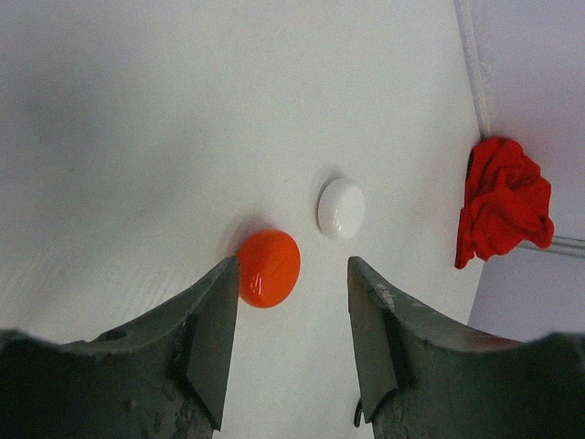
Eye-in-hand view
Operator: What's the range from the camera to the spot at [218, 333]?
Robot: 0.107 metres
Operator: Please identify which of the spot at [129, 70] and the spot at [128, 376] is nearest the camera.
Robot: the spot at [128, 376]
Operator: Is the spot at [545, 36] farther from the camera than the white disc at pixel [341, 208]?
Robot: yes
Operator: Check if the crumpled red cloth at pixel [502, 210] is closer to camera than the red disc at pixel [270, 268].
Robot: no
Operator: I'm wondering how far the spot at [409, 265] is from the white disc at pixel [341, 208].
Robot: 0.215 metres
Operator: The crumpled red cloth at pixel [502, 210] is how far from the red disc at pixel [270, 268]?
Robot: 0.477 metres
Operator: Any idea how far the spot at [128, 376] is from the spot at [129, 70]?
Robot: 0.139 metres
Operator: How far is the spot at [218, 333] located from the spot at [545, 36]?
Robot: 0.503 metres
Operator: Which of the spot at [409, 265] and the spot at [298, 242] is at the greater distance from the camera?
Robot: the spot at [409, 265]
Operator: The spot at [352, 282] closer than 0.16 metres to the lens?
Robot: yes
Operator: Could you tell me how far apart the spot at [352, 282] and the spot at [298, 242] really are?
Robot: 0.131 metres
